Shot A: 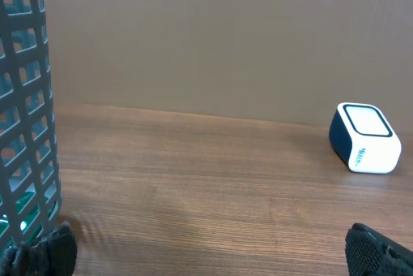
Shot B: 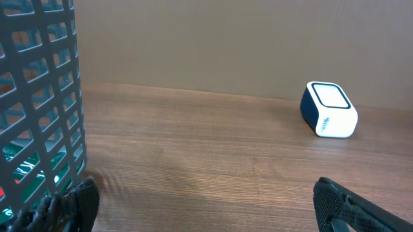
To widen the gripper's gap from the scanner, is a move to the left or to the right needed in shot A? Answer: Left.
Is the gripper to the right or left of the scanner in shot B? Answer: Left.
